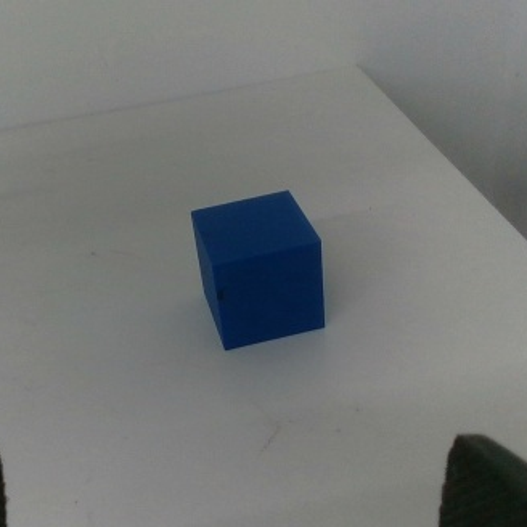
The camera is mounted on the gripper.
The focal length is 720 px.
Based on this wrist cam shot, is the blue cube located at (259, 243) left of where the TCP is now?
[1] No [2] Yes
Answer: 1
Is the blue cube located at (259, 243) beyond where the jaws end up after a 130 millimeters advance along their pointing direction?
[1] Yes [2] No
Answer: 1
